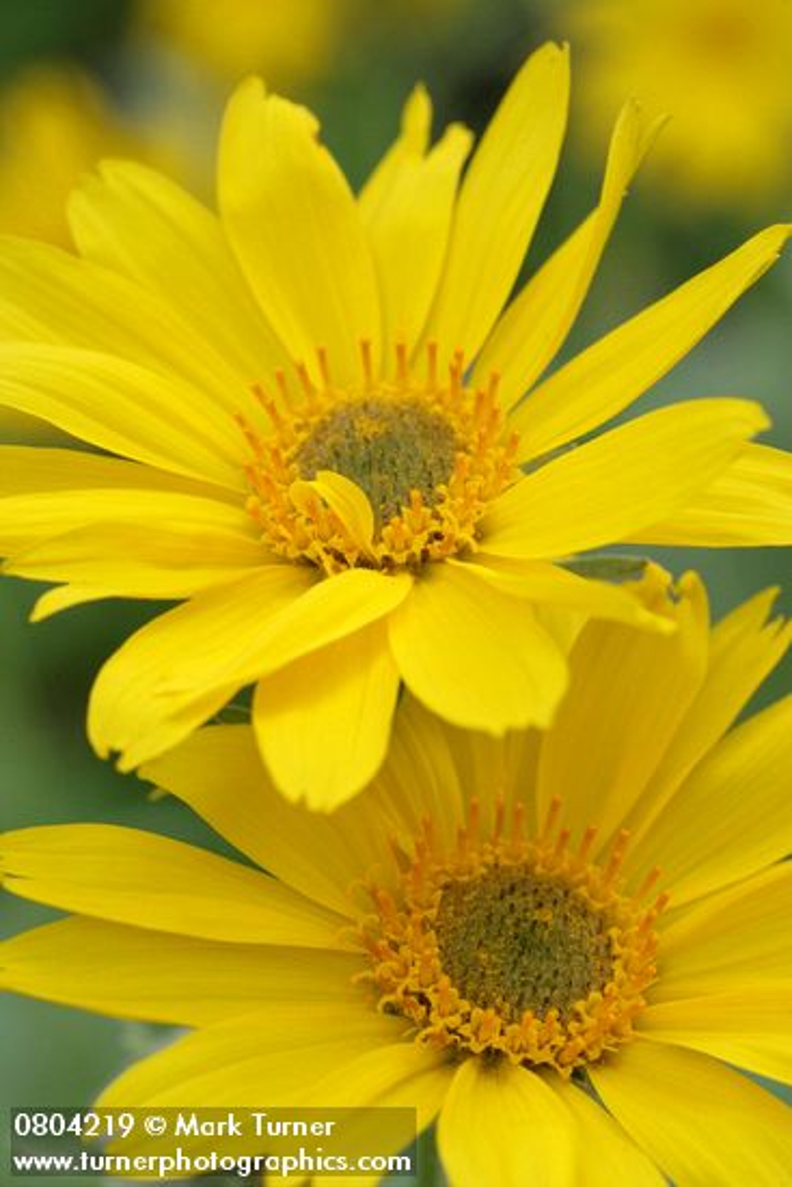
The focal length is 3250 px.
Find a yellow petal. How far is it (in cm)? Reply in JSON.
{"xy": [501, 203], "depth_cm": 26.1}
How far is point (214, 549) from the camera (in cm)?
24.1
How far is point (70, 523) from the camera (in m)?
0.232
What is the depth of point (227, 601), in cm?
23.6
